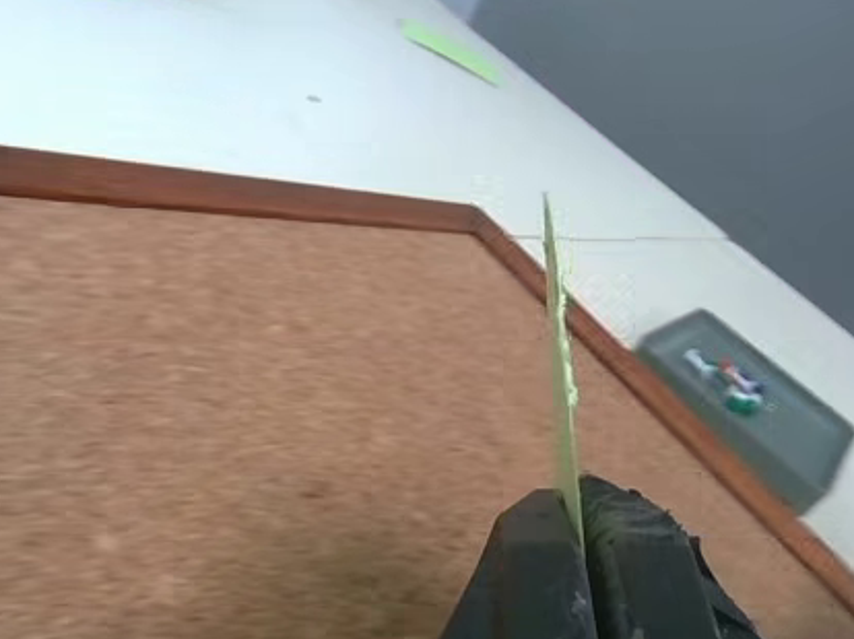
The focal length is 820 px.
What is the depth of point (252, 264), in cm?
21.8
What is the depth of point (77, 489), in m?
0.135
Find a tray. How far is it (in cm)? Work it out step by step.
Position in the image: (772, 429)
Edge pixels: (674, 320), (833, 478)
Size in the image = √((833 − 674)² + (478 − 320)²) = 224 px
Actual size ≈ 9.9 cm
Depth = focal length × actual size ÷ size in the image = 820 × 9.9 ÷ 224 = 36.2 cm
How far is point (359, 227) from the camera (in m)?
0.272
